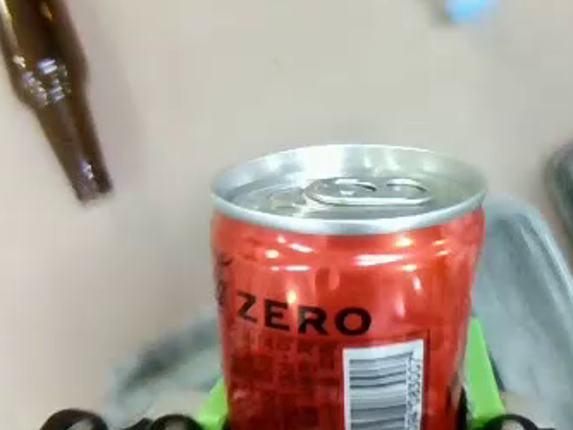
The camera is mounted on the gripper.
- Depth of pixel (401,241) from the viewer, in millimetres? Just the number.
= 98
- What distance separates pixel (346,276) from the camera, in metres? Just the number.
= 0.10
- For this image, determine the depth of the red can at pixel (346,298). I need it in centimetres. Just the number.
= 10
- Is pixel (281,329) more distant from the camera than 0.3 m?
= no
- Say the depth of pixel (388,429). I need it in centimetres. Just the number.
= 11
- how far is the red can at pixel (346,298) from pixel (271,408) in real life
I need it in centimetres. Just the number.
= 3
